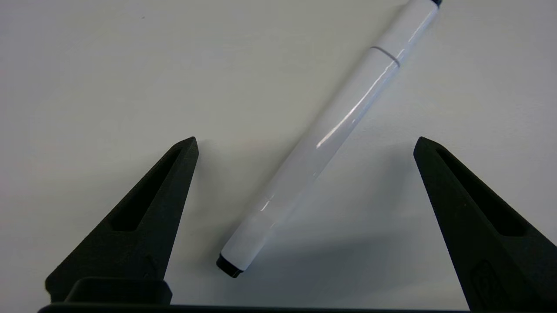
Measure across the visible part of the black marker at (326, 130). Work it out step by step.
Real size ~ 1.5 cm
Opposite edges: (315, 122), (342, 143)
Size in pixels = sqrt((342 - 315)**2 + (143 - 122)**2) = 34 px
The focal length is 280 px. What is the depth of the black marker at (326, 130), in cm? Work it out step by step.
Distance from the camera = focal length * real size / size in pixels = 280 * 1.5 / 34 = 12.4 cm
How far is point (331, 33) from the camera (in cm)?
13.3
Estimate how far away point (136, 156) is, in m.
0.132
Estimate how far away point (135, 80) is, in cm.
13.6
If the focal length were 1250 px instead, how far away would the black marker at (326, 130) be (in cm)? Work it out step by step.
Distance from the camera = focal length * real size / size in pixels = 1250 * 1.5 / 34 = 55.1 cm
